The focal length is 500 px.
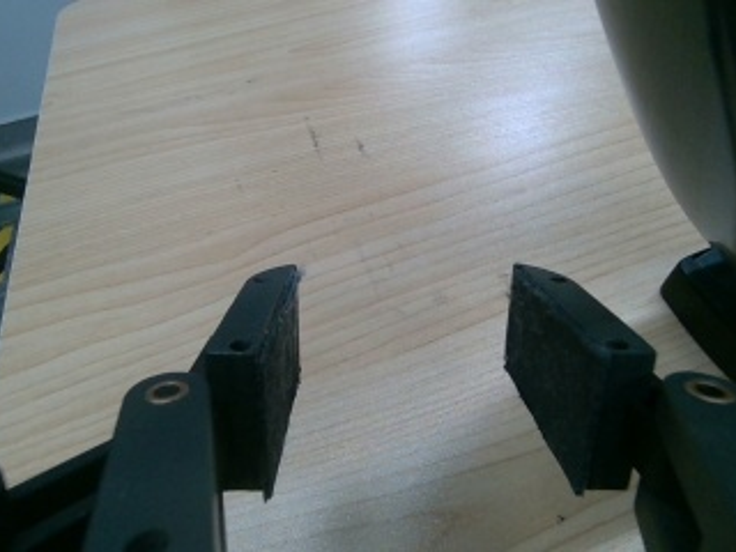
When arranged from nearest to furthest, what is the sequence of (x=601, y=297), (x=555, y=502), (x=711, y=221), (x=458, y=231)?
(x=711, y=221), (x=555, y=502), (x=601, y=297), (x=458, y=231)

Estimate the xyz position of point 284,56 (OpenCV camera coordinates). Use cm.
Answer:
(-5.5, -14.3, 32.1)

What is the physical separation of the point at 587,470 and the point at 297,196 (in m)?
0.181

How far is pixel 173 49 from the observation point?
339 millimetres

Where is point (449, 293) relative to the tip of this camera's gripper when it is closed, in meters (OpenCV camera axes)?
(0.025, -0.001, 0.077)

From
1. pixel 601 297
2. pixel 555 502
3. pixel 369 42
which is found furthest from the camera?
pixel 369 42

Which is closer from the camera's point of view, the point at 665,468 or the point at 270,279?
the point at 665,468

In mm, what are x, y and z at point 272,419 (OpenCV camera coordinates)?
(-16, 24, 82)

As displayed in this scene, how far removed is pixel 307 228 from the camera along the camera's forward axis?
0.219 m

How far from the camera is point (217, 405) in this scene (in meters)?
0.076

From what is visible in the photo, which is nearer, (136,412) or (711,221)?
(136,412)

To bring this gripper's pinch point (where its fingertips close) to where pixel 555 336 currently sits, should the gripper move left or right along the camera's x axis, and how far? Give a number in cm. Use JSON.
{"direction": "right", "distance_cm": 2.6}

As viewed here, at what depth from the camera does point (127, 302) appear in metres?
0.201

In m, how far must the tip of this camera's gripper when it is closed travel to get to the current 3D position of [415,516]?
0.067

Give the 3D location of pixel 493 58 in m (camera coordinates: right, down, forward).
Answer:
(0.074, -0.130, 0.299)

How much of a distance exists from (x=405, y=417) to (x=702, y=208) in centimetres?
9.9

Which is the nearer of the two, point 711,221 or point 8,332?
point 711,221

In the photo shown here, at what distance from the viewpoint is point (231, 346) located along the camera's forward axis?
77mm

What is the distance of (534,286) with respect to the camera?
0.314 feet

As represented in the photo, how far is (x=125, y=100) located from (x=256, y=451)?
0.293m

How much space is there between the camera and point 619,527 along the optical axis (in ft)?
0.446

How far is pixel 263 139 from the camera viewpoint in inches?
10.42

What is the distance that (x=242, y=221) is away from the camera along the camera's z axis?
8.87 inches

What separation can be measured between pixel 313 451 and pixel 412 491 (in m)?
0.032

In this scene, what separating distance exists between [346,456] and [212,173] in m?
0.161

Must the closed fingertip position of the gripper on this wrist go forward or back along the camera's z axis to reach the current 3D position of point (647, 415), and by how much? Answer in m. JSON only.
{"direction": "back", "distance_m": 0.041}

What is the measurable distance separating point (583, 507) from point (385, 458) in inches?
2.23
